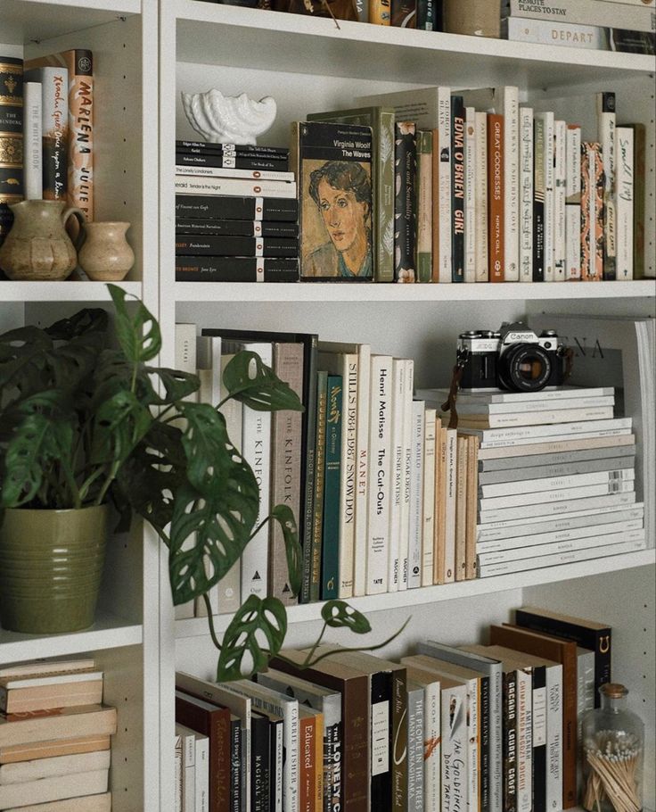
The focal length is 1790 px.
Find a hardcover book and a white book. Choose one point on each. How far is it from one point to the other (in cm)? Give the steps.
Hardcover book: pixel (333, 200), depth ≈ 219.9 cm
White book: pixel (262, 477), depth ≈ 213.6 cm
Offset across the image ≈ 34.8 cm
Depth offset = 219.9 - 213.6 = 6.3 cm
Straight-line distance = √(offset across the image² + depth offset²) = √(34.8² + 6.3²) = 35.4 cm
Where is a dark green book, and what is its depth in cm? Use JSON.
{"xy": [318, 517], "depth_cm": 219.4}
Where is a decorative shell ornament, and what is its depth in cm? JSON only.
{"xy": [228, 116], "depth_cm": 211.4}
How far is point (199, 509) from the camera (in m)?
1.936
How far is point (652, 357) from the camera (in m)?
2.514
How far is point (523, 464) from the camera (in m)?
2.403
